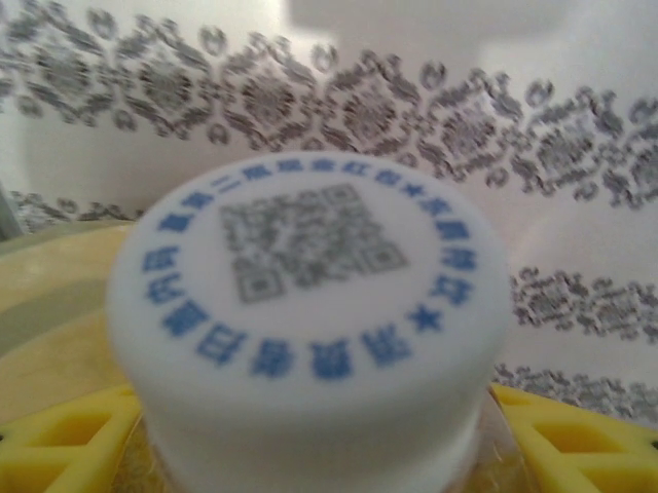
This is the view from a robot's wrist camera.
| point <55, 266> distance to camera (centimeters) | 18.2 |
| depth excess of point <654, 363> over point <19, 134> (centimeters) | 11.5 |
| point <27, 343> vs point <69, 142> nearer | point <27, 343> |
| spatial distance point <27, 343> to point <600, 289> (centimeters) | 38.9 |
| point <394, 205> z-depth (centimeters) | 6.7 |
